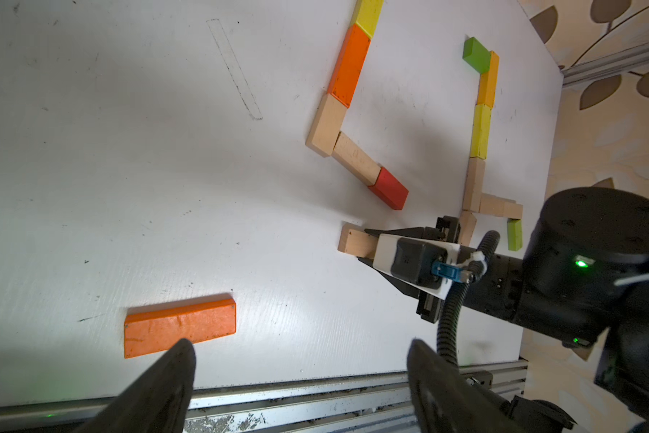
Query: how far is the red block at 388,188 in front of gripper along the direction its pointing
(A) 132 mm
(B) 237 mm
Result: (B)
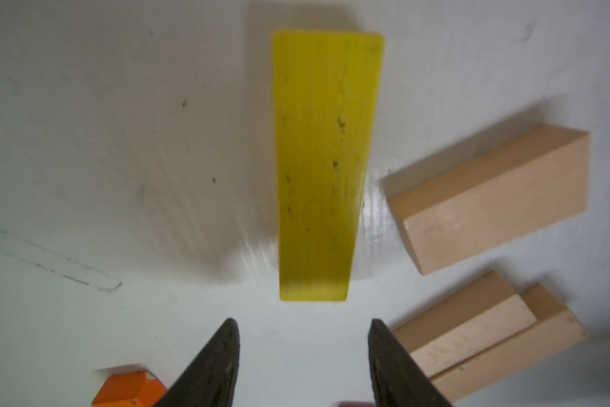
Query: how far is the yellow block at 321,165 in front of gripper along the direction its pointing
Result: 5 mm
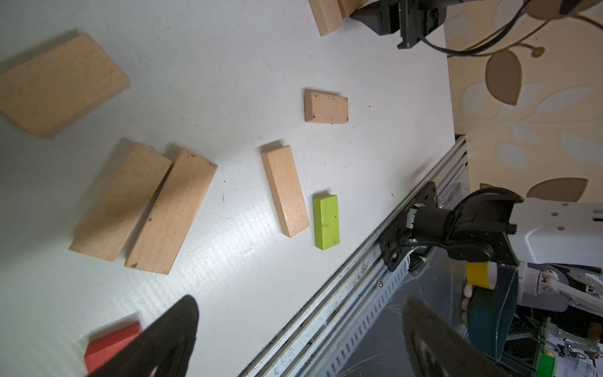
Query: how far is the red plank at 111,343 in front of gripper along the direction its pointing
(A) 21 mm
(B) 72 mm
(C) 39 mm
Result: (A)
